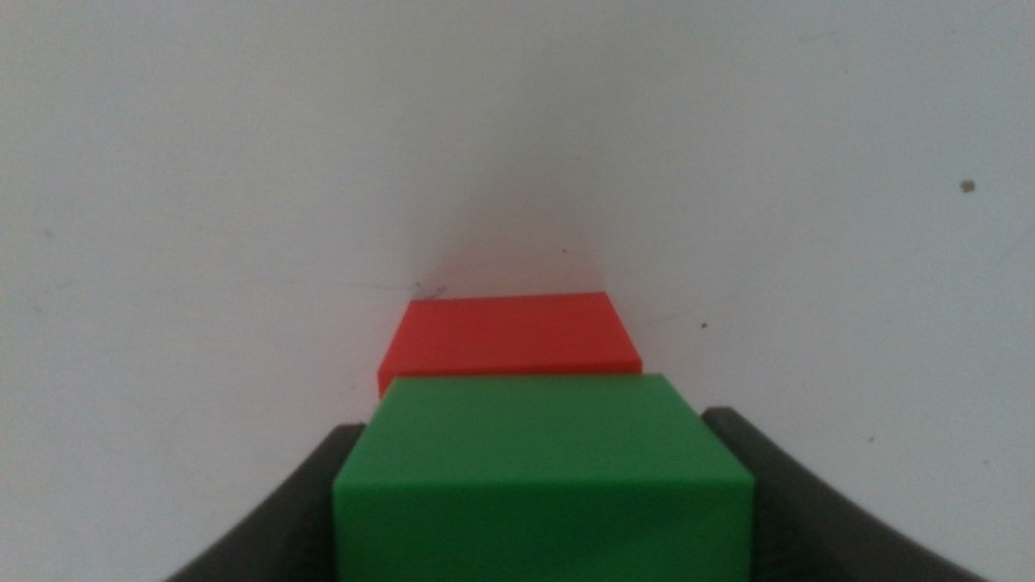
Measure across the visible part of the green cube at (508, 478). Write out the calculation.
True size: about 5.3 cm
Edge pixels: (337, 478), (752, 478)
Size in pixels = 752 - 337 = 415 px
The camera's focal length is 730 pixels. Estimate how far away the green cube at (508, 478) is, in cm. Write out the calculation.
Depth = focal length * true size / size in pixels = 730 * 5.3 / 415 = 9.3 cm
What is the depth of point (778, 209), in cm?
16.9
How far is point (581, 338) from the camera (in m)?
0.157
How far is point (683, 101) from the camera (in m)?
0.163
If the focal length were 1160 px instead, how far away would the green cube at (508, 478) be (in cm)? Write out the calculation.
Depth = focal length * true size / size in pixels = 1160 * 5.3 / 415 = 14.8 cm
